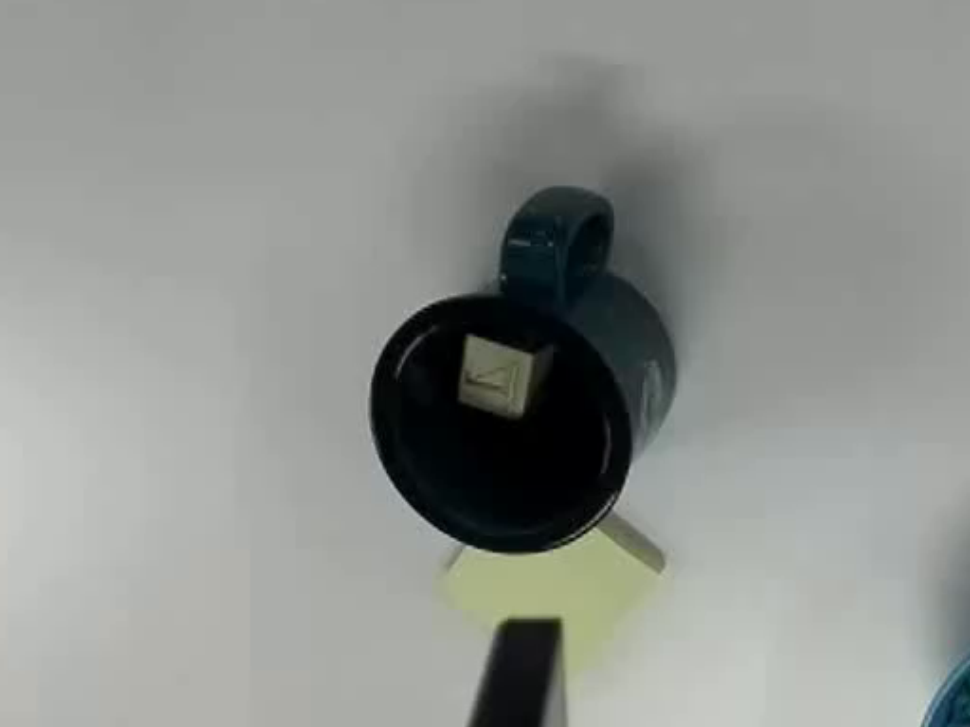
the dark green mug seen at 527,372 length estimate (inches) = 5.0
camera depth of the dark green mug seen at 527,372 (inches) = 20.4
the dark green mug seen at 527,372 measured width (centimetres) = 8.8
